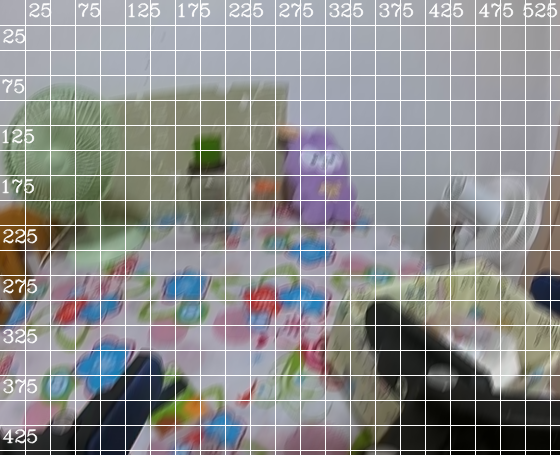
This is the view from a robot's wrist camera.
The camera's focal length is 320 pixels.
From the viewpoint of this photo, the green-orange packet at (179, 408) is 23.8 cm away.
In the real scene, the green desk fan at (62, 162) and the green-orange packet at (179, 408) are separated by 38.2 cm, point to point.
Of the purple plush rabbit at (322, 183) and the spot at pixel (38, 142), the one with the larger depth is the purple plush rabbit at (322, 183).
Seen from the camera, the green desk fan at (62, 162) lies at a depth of 39.0 cm.
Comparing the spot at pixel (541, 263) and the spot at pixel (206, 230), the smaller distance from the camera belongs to the spot at pixel (206, 230).
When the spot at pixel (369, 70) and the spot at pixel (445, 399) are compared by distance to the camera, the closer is the spot at pixel (445, 399).
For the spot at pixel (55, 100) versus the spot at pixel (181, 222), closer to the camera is the spot at pixel (55, 100).
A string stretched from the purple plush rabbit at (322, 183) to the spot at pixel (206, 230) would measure 24.2 cm.
